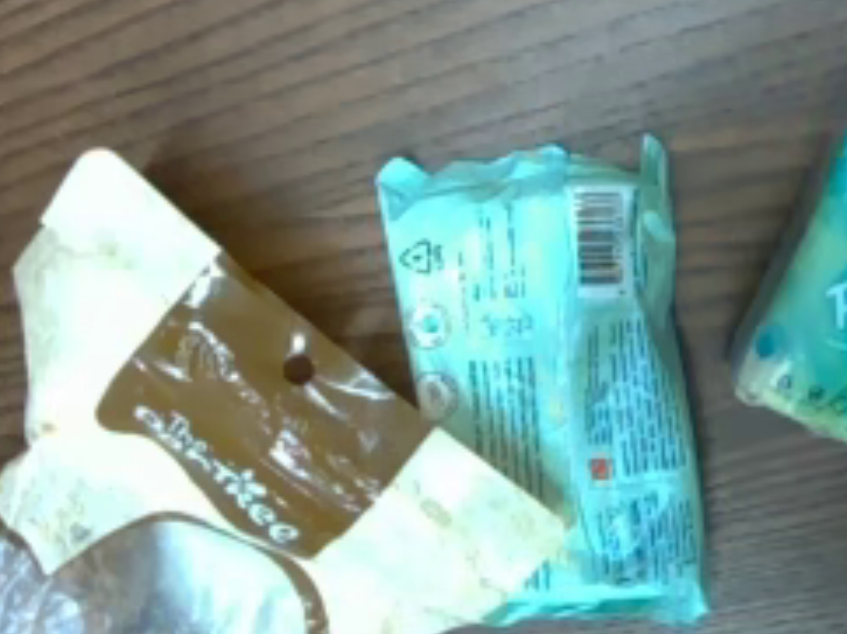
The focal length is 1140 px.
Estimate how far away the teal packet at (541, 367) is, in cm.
29.6
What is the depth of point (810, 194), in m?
0.281
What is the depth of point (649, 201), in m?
0.290
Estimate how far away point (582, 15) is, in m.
0.304
